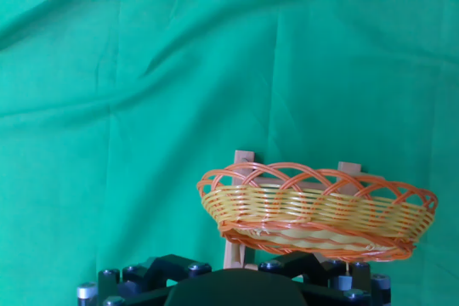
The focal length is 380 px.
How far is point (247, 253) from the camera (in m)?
0.410
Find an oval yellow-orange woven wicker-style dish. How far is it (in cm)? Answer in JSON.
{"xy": [281, 218], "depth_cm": 29.4}
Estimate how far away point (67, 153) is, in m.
0.421
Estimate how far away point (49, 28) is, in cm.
42.1
